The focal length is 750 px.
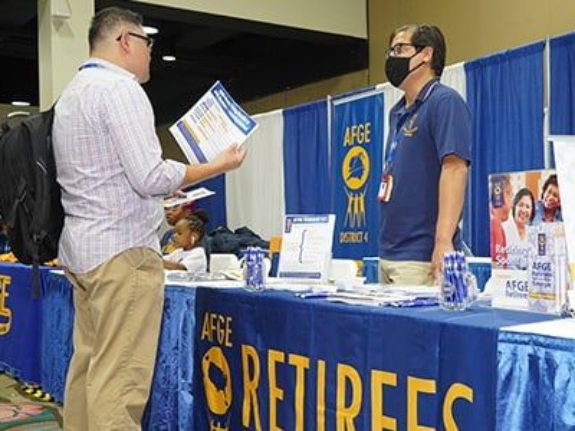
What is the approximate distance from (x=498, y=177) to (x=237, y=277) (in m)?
1.07

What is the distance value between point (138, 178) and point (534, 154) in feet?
11.3

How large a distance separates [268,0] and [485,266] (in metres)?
3.78

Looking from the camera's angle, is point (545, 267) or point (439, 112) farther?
point (439, 112)

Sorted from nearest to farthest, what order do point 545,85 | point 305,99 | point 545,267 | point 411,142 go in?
point 545,267 → point 411,142 → point 545,85 → point 305,99

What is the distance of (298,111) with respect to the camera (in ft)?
22.4

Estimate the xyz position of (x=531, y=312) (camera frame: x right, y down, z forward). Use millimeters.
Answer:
(442, 176, 1358)

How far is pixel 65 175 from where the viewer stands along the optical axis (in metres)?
1.68

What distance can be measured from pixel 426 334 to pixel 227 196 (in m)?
6.77

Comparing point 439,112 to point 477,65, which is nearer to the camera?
point 439,112

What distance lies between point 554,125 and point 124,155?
3.49 metres

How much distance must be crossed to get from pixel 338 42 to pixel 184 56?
2185 millimetres

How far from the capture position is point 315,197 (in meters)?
6.60

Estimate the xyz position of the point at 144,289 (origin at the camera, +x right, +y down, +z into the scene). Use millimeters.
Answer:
(-317, 164, 1671)

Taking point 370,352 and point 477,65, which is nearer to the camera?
point 370,352

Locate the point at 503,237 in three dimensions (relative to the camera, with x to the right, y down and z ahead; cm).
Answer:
(42, 4, 146)

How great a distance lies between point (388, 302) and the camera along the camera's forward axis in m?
1.50

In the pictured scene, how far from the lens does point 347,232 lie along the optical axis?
6.14 metres

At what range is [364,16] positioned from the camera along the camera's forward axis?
6957 mm

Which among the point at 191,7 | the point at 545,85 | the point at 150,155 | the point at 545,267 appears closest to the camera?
the point at 545,267

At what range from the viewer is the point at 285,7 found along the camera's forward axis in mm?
6544

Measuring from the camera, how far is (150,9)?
231 inches

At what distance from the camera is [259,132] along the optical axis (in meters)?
7.42
